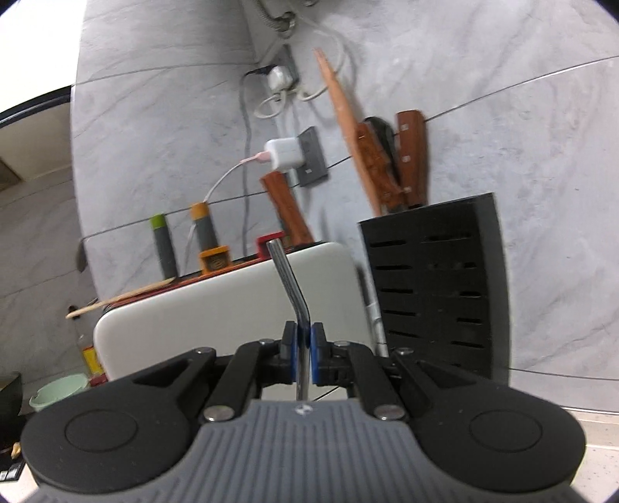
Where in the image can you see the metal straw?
(288,278)

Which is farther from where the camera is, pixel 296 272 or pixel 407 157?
pixel 296 272

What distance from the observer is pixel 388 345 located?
1.227 feet

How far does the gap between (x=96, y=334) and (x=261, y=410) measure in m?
0.305

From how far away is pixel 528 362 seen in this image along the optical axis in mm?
246

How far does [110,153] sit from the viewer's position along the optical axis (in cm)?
38.7

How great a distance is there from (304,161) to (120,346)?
0.407 meters

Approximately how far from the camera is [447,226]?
25.5cm

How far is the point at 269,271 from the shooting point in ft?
1.239

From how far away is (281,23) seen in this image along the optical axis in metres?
0.400

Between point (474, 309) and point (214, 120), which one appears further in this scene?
point (214, 120)

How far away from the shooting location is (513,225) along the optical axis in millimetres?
237

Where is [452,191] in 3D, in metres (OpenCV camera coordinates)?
(0.165, -0.078, 0.289)

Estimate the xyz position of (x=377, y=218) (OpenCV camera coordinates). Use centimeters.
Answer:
(8.5, -5.1, 33.4)

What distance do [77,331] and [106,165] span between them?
61.5 centimetres

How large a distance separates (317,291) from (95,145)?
44.7cm

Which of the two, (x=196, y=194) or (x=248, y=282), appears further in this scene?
(x=196, y=194)

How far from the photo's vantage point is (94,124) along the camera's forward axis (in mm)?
368
